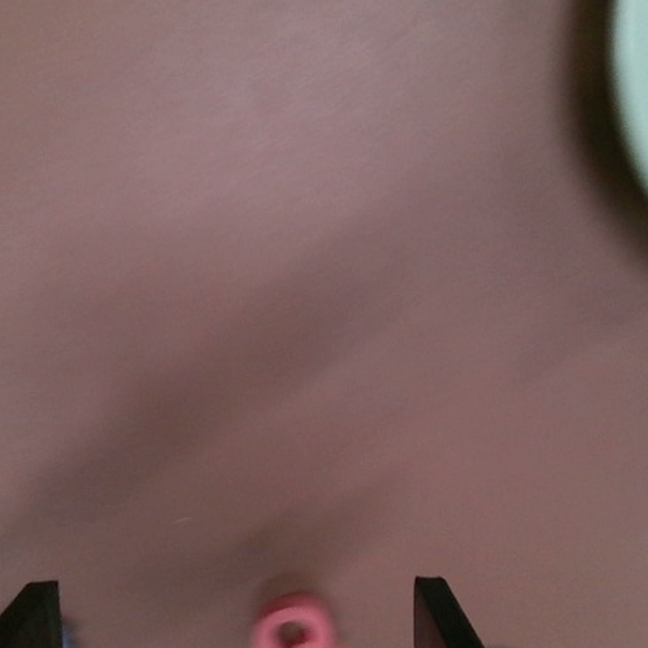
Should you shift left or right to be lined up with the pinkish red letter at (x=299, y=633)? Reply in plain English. In this image, the pinkish red letter at (x=299, y=633) sits on the gripper's right.
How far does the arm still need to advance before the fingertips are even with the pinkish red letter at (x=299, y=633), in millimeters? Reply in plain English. Measured along the approach axis, the fingertips are short of the pinkish red letter at (x=299, y=633) by 94 millimeters.
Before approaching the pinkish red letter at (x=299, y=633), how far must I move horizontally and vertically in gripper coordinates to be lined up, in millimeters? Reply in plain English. The in-plane displacement from the gripper axis to the pinkish red letter at (x=299, y=633) amounts to 22 millimeters to the right and 68 millimeters down.
